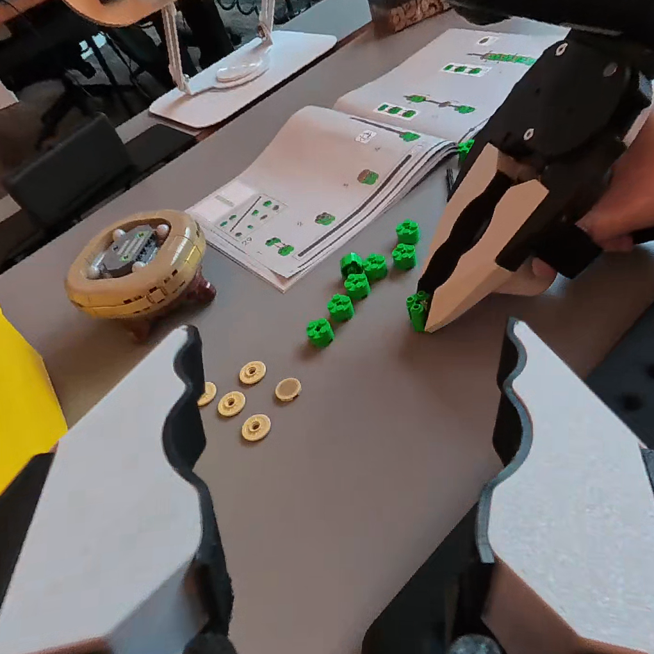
[request] Please report the distance between the lens and the open instruction booklet at (338, 180).
a: 17.9 in
b: 38.5 in
[reply] a
[request] Please report the distance between the lens and the tan pot model at (138, 266).
a: 14.2 in
b: 27.7 in
[reply] a
[request] Please report the distance between the lens and the spot at (73, 415).
a: 21.5 in
b: 50.2 in
c: 14.0 in
d: 32.8 in
[reply] c
[request] Please report the distance between the lens and the held brick at (417, 310).
a: 11.8 in
b: 3.7 in
c: 6.6 in
[reply] a
[request] Please report the distance between the lens and the spot at (54, 487).
a: 3.2 in
b: 0.8 in
c: 1.2 in
d: 2.0 in
[reply] a
[request] Please report the distance between the lens and the spot at (153, 221).
a: 9.3 in
b: 15.8 in
[reply] b
[request] How far is the open instruction booklet at (338, 180) from the held brick at (417, 310)?
a: 7.8 in
b: 4.5 in
c: 2.6 in
[reply] a
[request] Need depth of the spot at (404, 24) from the camera.
a: 25.6 in
b: 48.4 in
[reply] a
